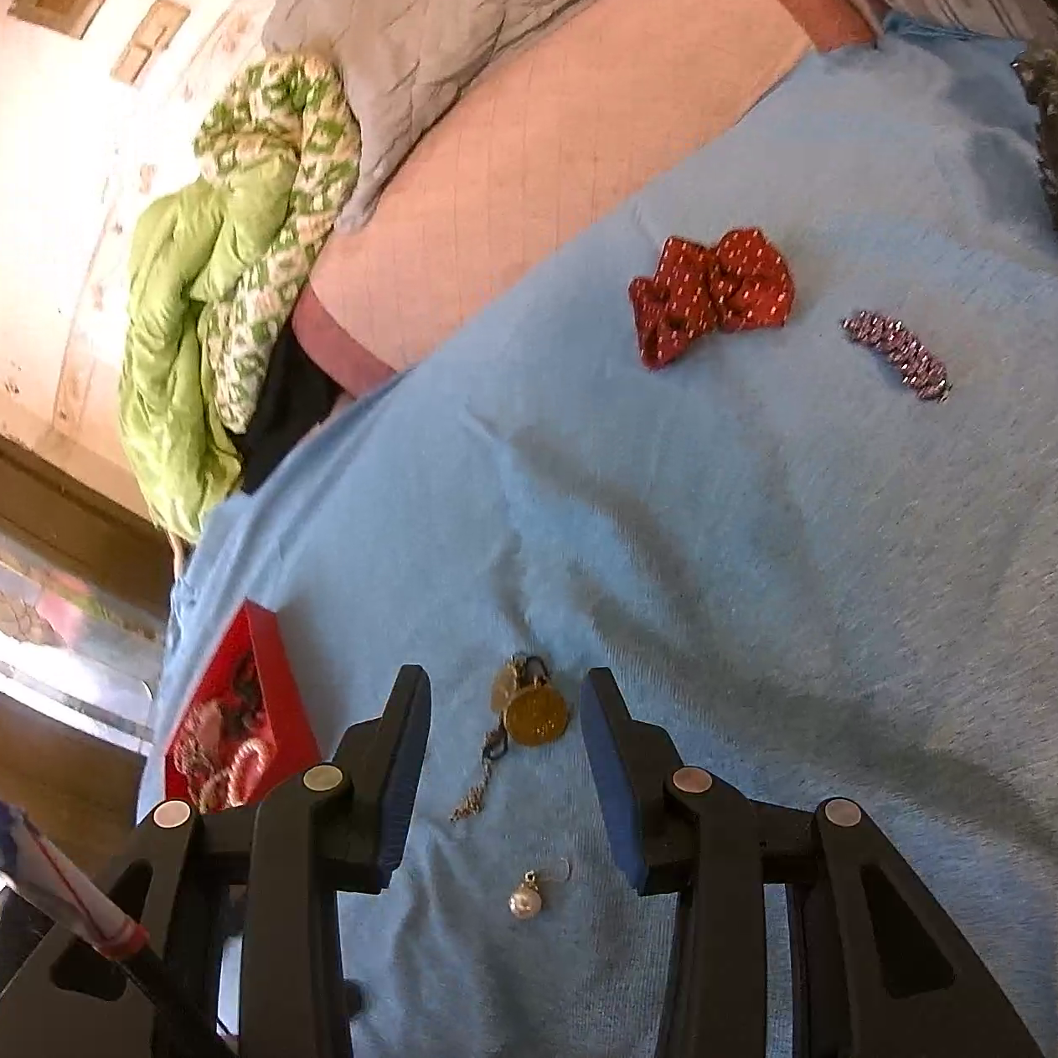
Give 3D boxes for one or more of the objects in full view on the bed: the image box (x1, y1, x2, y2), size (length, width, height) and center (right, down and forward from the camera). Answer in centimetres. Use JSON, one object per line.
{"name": "gold coin earring", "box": [502, 656, 570, 747], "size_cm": [4.1, 2.0, 1.7], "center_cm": [0.3, 6.5, 19.9]}

